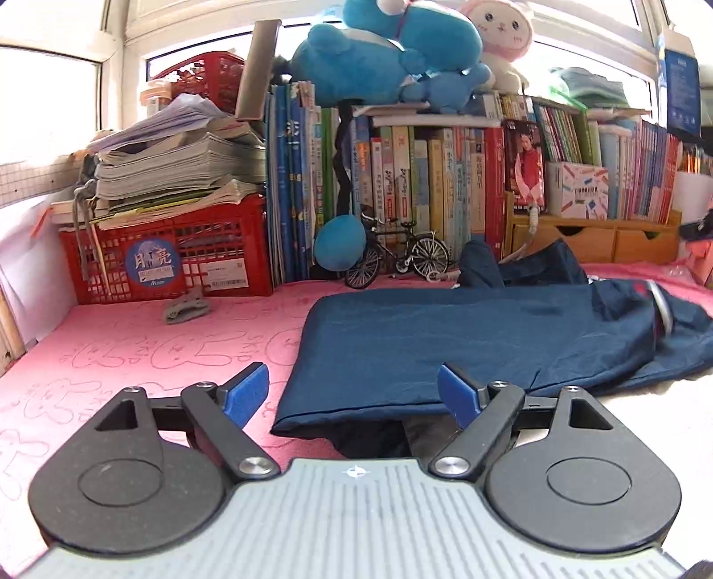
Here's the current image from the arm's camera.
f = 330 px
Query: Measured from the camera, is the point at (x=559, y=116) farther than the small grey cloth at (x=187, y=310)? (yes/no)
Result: yes
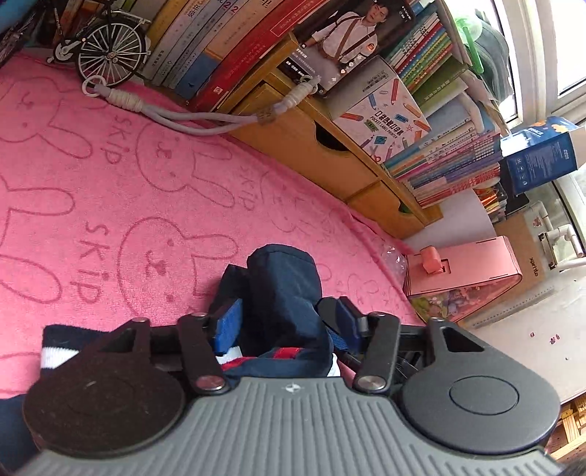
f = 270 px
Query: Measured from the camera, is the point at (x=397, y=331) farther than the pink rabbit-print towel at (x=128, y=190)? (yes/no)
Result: no
